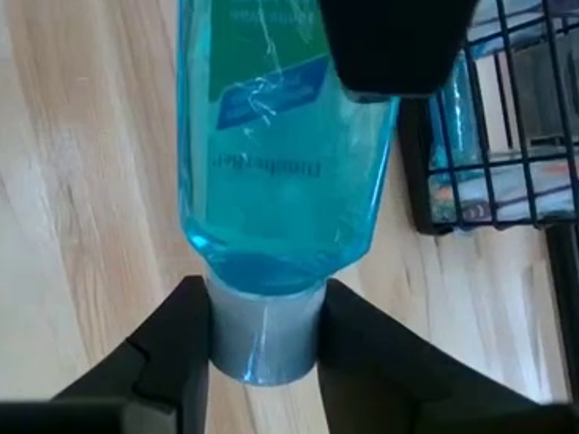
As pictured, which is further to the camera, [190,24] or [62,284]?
[62,284]

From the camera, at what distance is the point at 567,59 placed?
0.334 m

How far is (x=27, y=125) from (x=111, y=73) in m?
0.048

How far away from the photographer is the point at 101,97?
0.755 ft

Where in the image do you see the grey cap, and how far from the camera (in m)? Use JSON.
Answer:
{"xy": [264, 340], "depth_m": 0.087}

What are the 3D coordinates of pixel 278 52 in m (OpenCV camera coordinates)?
(-0.002, -0.022, 0.070)

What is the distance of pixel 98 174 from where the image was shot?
228mm

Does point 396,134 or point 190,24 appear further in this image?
point 396,134

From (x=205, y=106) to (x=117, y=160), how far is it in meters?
0.173

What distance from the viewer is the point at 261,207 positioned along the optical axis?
7.8cm

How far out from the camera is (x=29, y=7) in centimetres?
21.0

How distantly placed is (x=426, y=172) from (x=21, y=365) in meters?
0.270

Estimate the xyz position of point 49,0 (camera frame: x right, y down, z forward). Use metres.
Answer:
(-0.108, -0.098, 0.216)

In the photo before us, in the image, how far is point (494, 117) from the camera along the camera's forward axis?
413 mm

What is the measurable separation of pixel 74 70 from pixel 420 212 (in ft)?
0.795

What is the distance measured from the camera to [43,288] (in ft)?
0.688

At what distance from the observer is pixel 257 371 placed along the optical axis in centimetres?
9.0

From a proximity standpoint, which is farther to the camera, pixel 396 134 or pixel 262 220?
pixel 396 134
